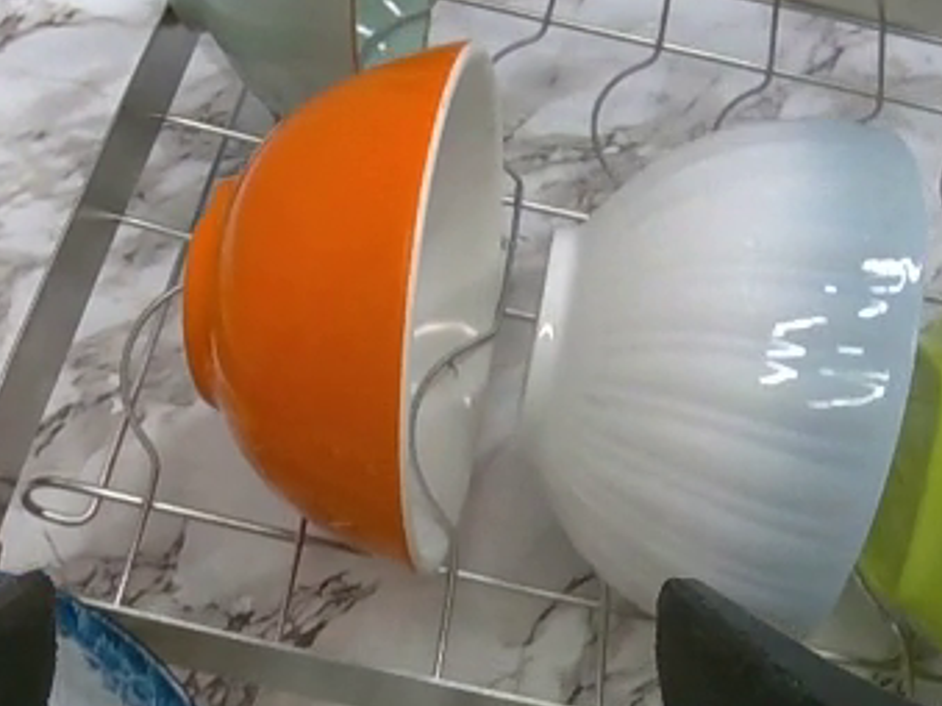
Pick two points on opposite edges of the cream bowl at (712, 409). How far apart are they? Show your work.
True size ~ 7.5 cm
Opposite edges: (537, 330), (907, 395)
Apparent size = sqrt((907 - 537)**2 + (395 - 330)**2) = 376 px
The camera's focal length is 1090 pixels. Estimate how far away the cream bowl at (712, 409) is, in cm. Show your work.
Distance = focal length * true size / apparent size = 1090 * 7.5 / 376 = 21.7 cm
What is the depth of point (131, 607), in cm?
30.4
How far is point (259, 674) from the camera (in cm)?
29.9
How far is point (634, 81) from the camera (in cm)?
42.5
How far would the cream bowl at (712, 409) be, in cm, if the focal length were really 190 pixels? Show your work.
Distance = focal length * true size / apparent size = 190 * 7.5 / 376 = 3.8 cm
